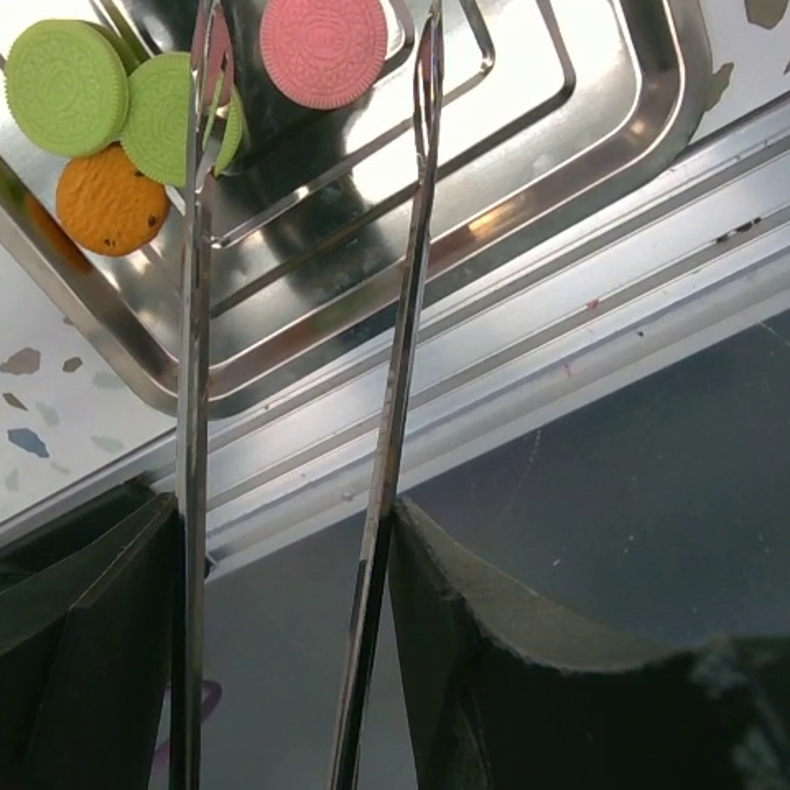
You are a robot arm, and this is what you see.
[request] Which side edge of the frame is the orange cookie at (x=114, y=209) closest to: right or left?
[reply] left
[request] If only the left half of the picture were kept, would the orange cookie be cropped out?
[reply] no
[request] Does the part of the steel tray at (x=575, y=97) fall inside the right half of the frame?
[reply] yes
